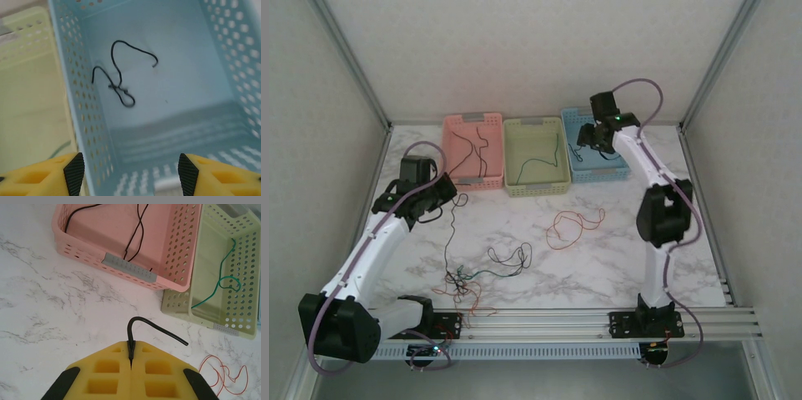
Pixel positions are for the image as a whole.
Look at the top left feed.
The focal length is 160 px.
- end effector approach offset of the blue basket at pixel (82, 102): 4 inches.
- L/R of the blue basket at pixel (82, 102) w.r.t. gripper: Left.
